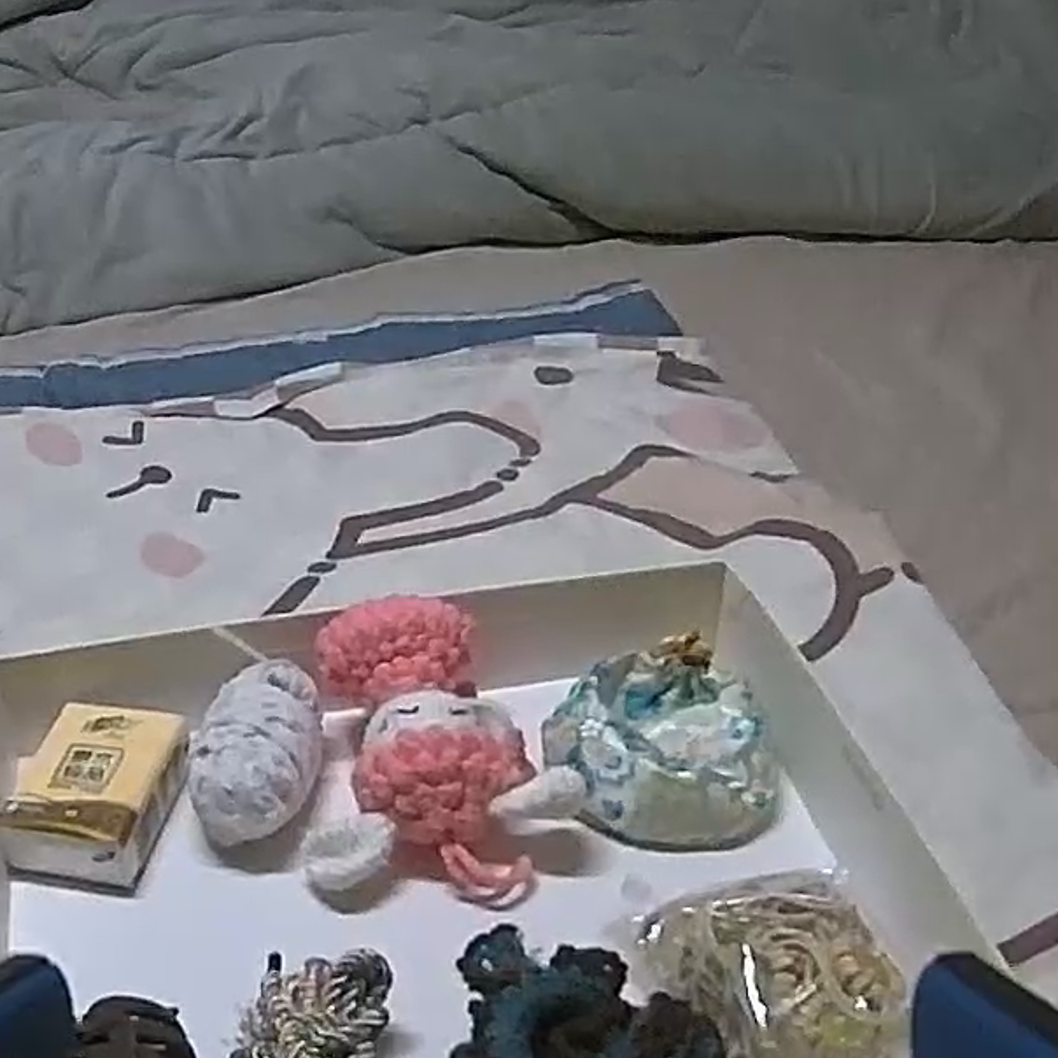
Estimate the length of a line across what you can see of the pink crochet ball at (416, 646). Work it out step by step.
Physical span ≈ 6.1 cm
Opposite edges: (317, 661), (471, 639)
Apparent span = sqrt((471 - 317)^2 + (661 - 639)^2) = 156 px
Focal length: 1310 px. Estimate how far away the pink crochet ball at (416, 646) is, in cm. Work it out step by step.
Depth = focal length * physical span / apparent span = 1310 * 6.1 / 156 = 51.2 cm
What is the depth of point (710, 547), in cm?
63.8
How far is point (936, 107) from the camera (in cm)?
104.6
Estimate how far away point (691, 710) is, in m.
0.509
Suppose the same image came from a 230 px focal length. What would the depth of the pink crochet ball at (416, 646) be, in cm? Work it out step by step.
Depth = focal length * physical span / apparent span = 230 * 6.1 / 156 = 9.0 cm
